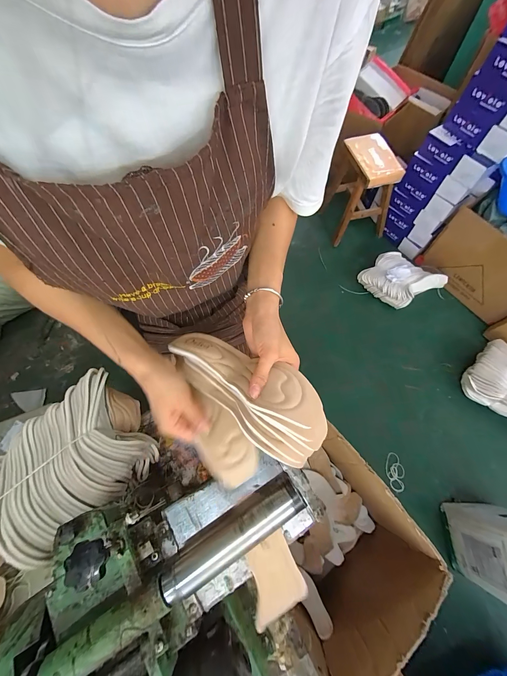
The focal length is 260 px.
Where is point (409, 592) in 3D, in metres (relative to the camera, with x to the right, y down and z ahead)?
(0.409, 0.666, 0.687)

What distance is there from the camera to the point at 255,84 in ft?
0.559

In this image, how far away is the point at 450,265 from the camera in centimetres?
145.4

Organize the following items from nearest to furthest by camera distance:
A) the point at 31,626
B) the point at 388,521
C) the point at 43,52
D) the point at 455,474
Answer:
the point at 43,52 → the point at 31,626 → the point at 388,521 → the point at 455,474

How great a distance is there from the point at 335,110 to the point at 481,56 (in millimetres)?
1831

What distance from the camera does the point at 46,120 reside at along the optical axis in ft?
0.506

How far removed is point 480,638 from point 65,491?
1.426 meters

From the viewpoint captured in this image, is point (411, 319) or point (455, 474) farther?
point (411, 319)

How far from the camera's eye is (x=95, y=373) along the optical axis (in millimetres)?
541

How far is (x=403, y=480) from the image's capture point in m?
1.178

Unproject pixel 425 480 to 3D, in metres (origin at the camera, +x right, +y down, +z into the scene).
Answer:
(0.761, 0.629, 1.157)

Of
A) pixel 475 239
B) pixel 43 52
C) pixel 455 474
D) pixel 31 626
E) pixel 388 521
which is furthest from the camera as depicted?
pixel 475 239

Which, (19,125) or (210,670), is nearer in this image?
(19,125)

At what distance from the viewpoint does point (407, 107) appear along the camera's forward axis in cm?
157.4

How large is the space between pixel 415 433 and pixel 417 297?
72.2 centimetres

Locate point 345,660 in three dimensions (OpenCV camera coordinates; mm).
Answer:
(234, 820, 668)

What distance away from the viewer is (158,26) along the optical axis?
0.134m

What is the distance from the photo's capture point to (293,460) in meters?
0.309

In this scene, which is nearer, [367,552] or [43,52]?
[43,52]

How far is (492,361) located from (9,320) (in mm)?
2529

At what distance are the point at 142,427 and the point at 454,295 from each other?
5.364 ft

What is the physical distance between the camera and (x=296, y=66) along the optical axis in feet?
0.594

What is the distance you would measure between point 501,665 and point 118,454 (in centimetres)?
137.7
